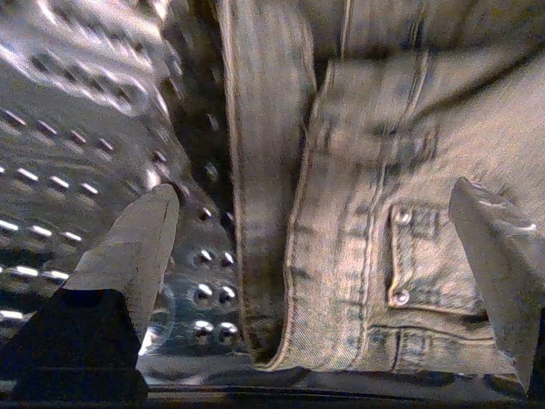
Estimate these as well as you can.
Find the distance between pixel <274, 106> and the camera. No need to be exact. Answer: Roughly 15 centimeters.
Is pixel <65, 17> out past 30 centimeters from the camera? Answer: No.
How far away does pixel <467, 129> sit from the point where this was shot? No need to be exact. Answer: Roughly 15 centimeters.
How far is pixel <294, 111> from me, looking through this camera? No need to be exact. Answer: Roughly 15 centimeters.
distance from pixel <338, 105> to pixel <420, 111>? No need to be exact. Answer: Roughly 4 centimeters.
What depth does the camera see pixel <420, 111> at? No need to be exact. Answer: Roughly 15 centimeters.
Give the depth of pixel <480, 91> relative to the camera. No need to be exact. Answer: Roughly 15 centimeters.
